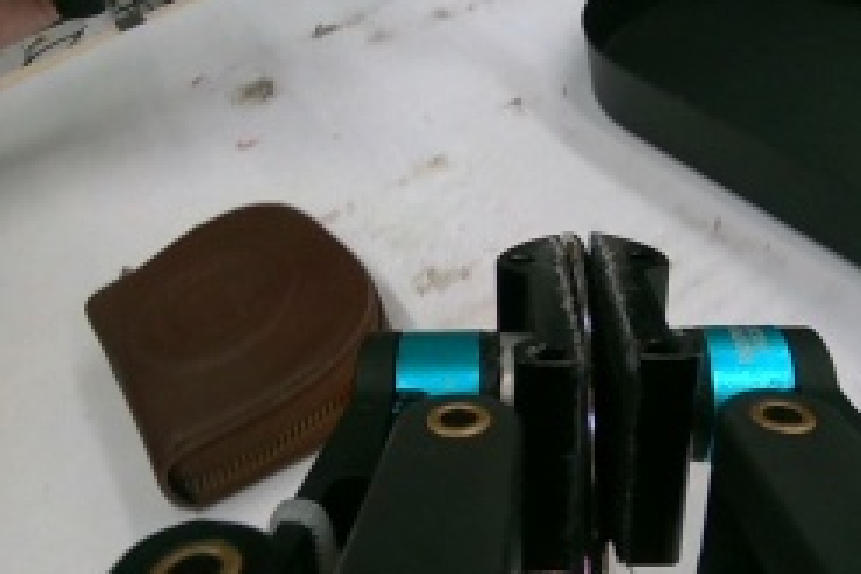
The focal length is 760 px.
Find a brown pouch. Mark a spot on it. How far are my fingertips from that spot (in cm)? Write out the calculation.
Where the fingertips would meet: at (573, 400), depth ~ 11.2 cm
Brown pouch: at (232, 323), depth ~ 24.1 cm
Forward = object depth - fingertip depth = 24.1 - 11.2 = 12.9 cm
Right of the fingertips ~ -9.8 cm
Down from the fingertips ~ -1.5 cm
Straight-line distance = sqrt(forward**2 + right**2 + down**2) = sqrt(12.9**2 + (-9.8)**2 + (-1.5)**2) = 16.3 cm
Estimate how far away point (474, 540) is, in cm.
6.0
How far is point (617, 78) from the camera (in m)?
0.300
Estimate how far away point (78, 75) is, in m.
0.480
